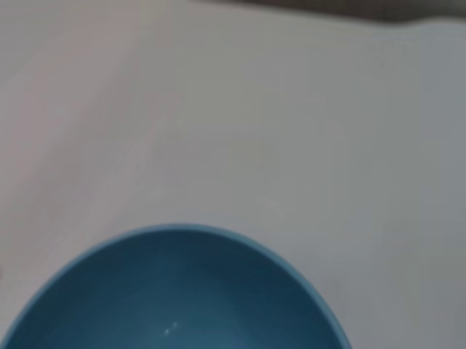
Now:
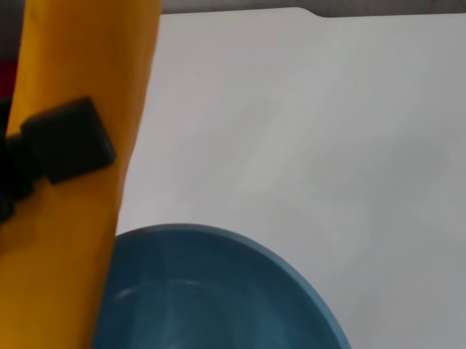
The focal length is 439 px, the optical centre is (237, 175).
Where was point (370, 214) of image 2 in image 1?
[120, 178]
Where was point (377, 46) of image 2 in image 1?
[158, 27]
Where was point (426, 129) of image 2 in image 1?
[182, 107]
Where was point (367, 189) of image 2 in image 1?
[121, 155]
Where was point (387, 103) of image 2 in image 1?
[155, 80]
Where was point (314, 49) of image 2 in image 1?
[100, 20]
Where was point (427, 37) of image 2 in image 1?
[201, 27]
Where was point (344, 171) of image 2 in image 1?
[104, 138]
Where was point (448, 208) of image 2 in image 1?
[185, 175]
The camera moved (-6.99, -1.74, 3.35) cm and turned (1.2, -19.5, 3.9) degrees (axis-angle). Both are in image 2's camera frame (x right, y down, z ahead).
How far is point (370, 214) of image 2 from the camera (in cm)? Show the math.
Match in image 1: (120, 178)
Lens distortion: small
Corrected for the turn = (120, 178) rotated by (-1.2, 19.5, -3.9) degrees = (273, 190)
Parallax in x = 273 − 370 = -97 px
Pixels from centre = 273 − 237 = 36 px
Depth = (focal length × move right − pixels from centre × move ahead) / parallax = (439 × (-6.99) − 36 × 3.35) / (-97) = (-3068.61 − 120.6) / (-97) = -3189.21 / (-97) = 32.9 cm
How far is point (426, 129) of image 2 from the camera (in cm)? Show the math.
Match in image 1: (182, 107)
Lens distortion: small
Corrected for the turn = (182, 107) rotated by (-1.2, 19.5, -3.9) degrees = (329, 114)
Parallax in x = 329 − 426 = -97 px
Pixels from centre = 329 − 237 = 92 px
Depth = (focal length × move right − pixels from centre × move ahead) / parallax = (439 × (-6.99) − 92 × 3.35) / (-97) = (-3068.61 − 308.2) / (-97) = -3376.81 / (-97) = 34.8 cm
